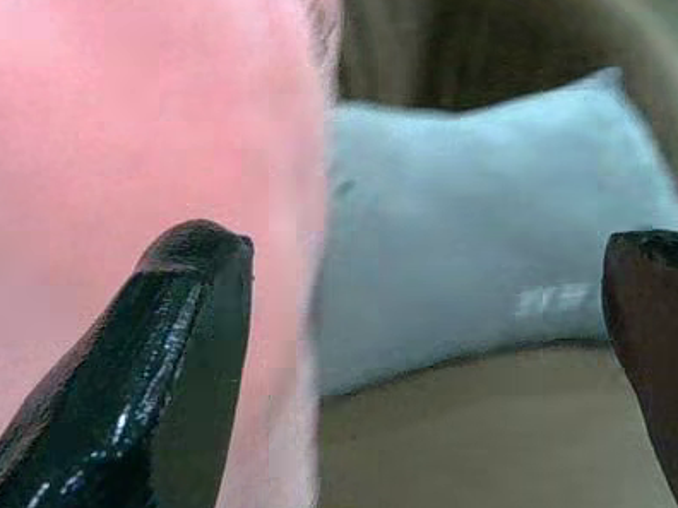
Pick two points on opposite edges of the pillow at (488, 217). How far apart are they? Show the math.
True size ~ 19.2 cm
Edge pixels: (475, 112), (506, 348)
Apparent size = sqrt((506 - 475)**2 + (348 - 112)**2) = 238 px
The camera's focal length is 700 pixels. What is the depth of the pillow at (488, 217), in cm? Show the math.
Depth = focal length * true size / apparent size = 700 * 19.2 / 238 = 56.5 cm
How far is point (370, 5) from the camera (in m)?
0.667
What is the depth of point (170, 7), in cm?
24.6
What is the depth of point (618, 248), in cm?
10.3
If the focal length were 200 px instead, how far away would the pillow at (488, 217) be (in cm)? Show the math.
Depth = focal length * true size / apparent size = 200 * 19.2 / 238 = 16.1 cm
